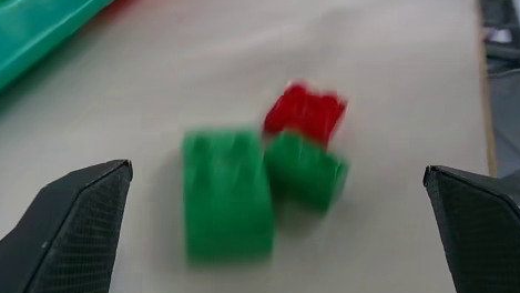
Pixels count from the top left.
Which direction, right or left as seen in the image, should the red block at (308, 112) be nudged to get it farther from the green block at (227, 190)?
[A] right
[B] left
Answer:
A
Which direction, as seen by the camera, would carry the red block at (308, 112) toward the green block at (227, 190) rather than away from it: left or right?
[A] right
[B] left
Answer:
B
